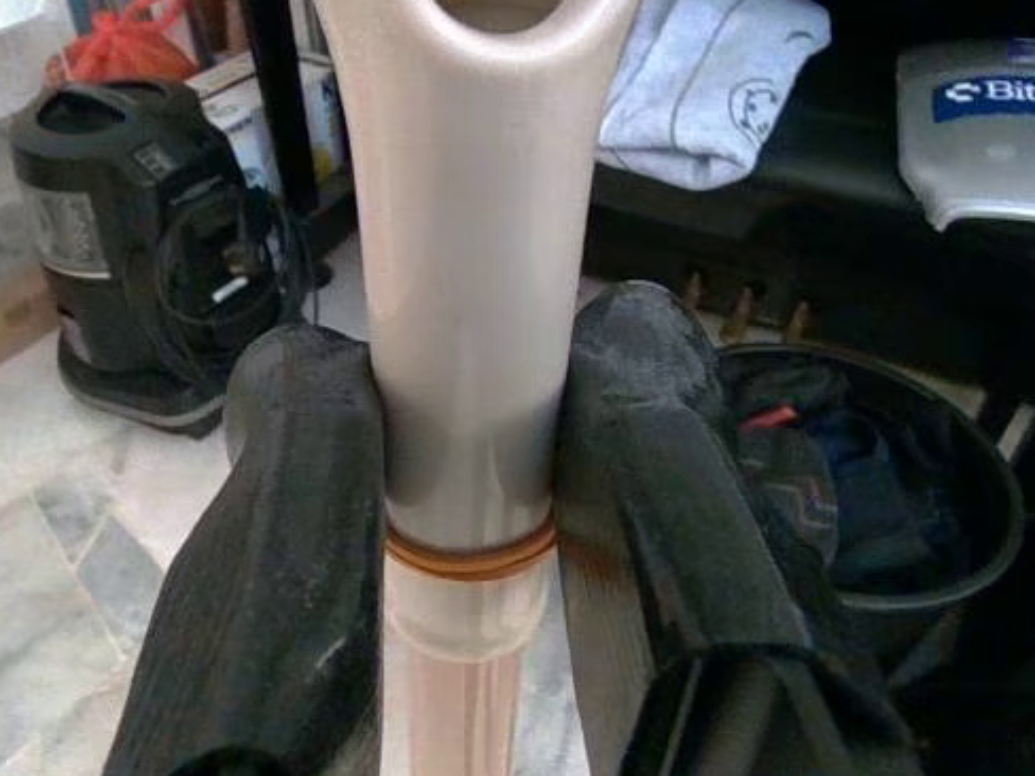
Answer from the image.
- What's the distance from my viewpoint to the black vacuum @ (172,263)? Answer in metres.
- 0.995m
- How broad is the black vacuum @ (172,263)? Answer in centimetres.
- 31.5cm
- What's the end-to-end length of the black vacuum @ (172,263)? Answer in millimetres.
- 468mm
